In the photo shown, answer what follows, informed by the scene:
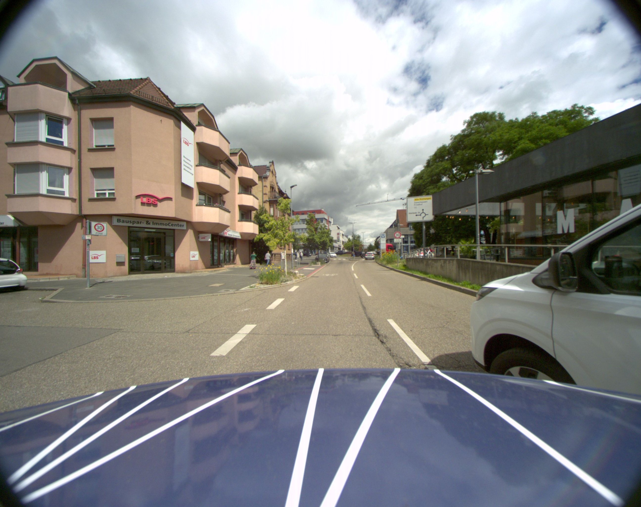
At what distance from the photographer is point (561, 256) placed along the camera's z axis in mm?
8659

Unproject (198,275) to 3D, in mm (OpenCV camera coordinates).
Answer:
(-8391, 1299, 15376)

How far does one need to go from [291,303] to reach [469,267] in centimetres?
689

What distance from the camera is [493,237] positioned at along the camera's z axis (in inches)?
1151

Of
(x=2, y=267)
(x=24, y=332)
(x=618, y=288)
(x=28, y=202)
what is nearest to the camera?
(x=618, y=288)

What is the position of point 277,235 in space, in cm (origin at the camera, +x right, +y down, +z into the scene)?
(-259, -121, 1325)

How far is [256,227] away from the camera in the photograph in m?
23.7

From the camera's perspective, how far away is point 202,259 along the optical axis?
16.9 meters

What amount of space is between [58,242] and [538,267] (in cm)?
2421

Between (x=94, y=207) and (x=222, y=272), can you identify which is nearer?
(x=94, y=207)

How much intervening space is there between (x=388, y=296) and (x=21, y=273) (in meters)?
15.5

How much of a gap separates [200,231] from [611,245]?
67.3 ft

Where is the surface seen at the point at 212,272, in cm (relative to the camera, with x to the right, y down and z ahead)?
(-792, 123, 1636)

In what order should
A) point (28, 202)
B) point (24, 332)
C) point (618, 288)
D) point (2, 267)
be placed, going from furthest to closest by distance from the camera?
point (28, 202) > point (2, 267) > point (24, 332) > point (618, 288)

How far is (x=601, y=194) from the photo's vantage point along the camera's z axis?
9788 millimetres

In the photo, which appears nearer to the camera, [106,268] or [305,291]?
[305,291]

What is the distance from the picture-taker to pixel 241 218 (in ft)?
78.8

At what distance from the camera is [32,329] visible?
17.7ft

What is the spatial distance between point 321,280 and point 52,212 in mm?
14824

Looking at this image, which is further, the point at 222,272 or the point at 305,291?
the point at 222,272

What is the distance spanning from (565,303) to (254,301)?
7.93 m

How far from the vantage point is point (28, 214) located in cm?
1166

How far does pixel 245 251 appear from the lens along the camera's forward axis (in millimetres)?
25034
